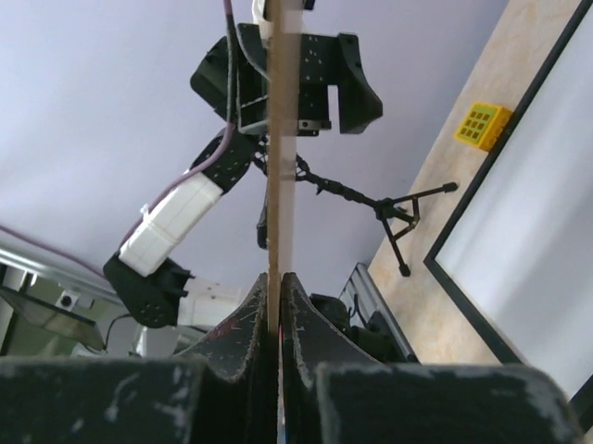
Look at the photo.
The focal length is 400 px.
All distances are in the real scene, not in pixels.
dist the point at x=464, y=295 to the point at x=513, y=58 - 40 centimeters.
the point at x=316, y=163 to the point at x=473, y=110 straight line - 34 centimeters.
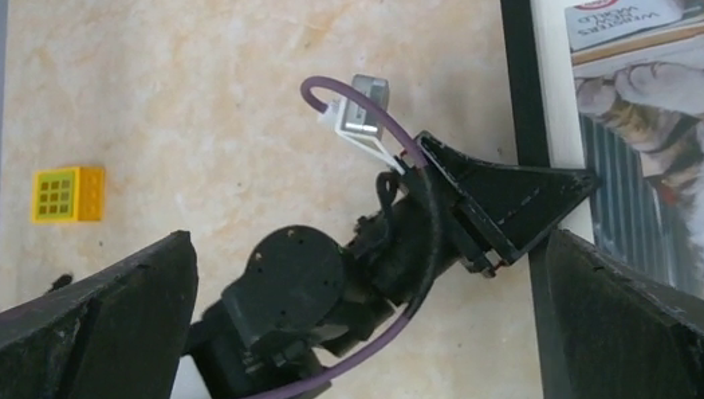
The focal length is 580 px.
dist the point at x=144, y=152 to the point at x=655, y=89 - 54 centimeters.
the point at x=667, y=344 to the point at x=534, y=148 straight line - 33 centimeters.
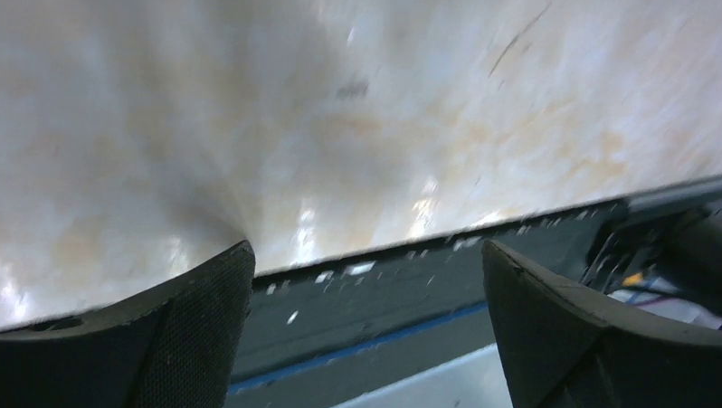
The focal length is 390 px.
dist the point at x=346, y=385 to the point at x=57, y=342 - 21 centimeters.
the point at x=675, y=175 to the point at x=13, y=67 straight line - 36 centimeters.
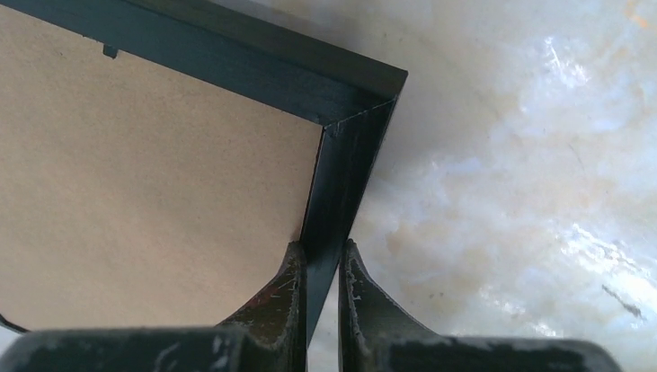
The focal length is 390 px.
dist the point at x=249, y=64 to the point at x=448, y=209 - 9 centimeters.
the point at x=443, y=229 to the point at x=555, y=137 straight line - 6 centimeters.
